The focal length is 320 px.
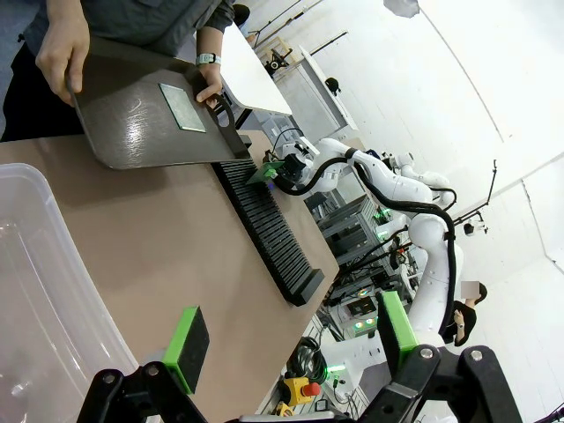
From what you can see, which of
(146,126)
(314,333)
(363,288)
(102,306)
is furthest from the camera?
(363,288)

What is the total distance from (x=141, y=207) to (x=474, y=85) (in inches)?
166.86

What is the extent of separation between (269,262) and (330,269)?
379mm

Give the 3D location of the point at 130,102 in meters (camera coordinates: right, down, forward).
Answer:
(-0.262, -0.196, 0.486)

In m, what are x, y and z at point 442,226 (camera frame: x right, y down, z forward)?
(0.406, 0.025, 0.738)

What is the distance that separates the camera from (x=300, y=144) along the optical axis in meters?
0.975

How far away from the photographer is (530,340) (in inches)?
101.85

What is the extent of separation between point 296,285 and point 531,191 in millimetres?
4228

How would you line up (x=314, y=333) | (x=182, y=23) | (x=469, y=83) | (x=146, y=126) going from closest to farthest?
(x=146, y=126), (x=182, y=23), (x=314, y=333), (x=469, y=83)

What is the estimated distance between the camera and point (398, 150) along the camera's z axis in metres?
3.950

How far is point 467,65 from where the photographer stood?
3.294 metres

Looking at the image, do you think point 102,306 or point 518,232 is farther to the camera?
point 518,232

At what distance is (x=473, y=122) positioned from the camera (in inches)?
136.94

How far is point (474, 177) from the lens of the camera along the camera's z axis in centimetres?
366.0

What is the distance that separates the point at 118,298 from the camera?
41.9 cm

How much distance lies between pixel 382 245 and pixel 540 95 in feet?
10.487

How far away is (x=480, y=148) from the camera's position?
3530 millimetres

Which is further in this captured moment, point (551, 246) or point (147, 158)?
point (551, 246)

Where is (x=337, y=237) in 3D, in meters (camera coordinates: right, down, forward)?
(0.488, 0.190, 2.809)

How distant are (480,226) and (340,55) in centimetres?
278.1

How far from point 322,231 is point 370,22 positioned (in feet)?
9.586

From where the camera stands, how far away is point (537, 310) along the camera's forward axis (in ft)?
9.374

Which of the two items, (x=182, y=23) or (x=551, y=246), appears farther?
(x=551, y=246)
